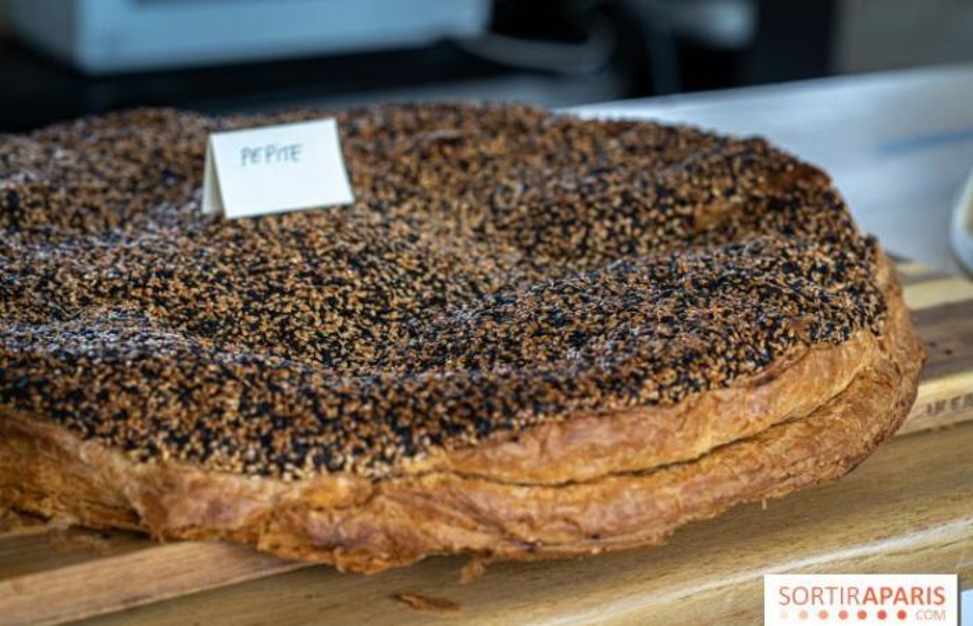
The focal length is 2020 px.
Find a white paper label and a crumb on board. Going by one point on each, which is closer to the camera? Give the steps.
White paper label: at (275, 170), depth ≈ 83.9 cm
Crumb on board: at (427, 603), depth ≈ 68.7 cm
Depths: 68.7 < 83.9
Answer: crumb on board
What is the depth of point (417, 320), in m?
0.751
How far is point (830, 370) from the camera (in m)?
0.719
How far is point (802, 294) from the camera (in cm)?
73.7
